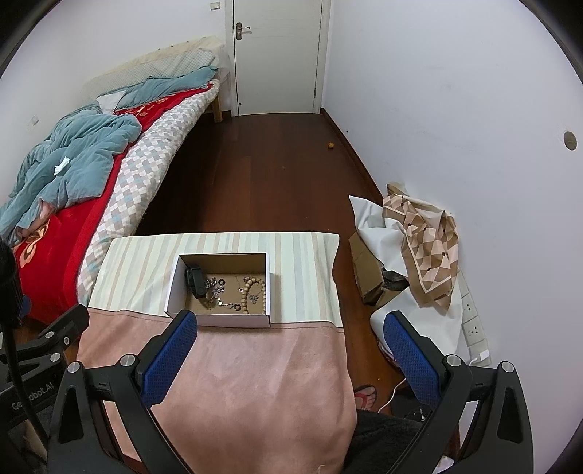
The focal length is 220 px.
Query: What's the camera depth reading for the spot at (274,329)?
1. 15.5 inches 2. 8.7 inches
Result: 1
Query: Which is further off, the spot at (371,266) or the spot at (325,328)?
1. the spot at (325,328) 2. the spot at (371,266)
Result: 2
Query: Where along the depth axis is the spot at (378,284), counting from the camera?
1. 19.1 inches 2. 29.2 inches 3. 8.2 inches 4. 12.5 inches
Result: 2
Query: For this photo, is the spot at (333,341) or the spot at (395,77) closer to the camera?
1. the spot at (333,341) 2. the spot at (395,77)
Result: 1
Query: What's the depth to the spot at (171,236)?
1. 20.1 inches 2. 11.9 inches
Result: 1
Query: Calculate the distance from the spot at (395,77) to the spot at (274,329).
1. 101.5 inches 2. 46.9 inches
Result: 2
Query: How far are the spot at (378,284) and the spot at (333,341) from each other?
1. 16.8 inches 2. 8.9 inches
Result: 1
